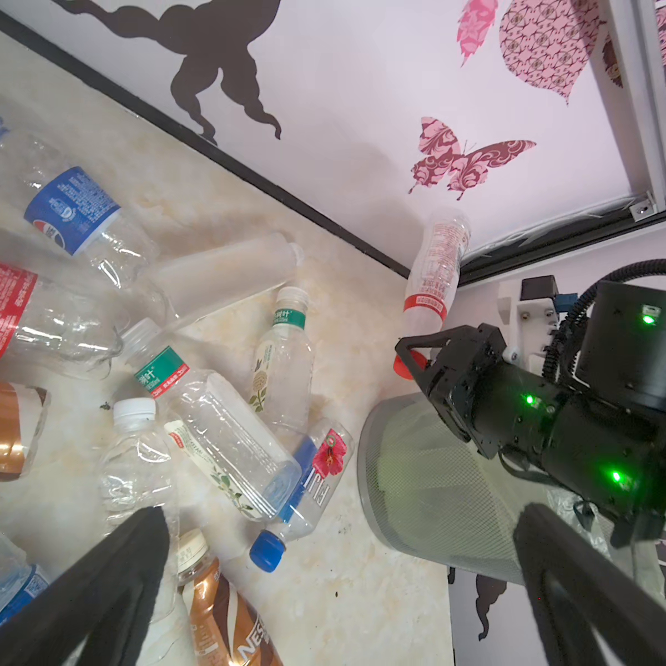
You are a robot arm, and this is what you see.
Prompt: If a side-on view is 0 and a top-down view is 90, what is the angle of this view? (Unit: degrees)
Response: about 42 degrees

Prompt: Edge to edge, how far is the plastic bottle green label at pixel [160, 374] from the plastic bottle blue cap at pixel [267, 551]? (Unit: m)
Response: about 0.165 metres

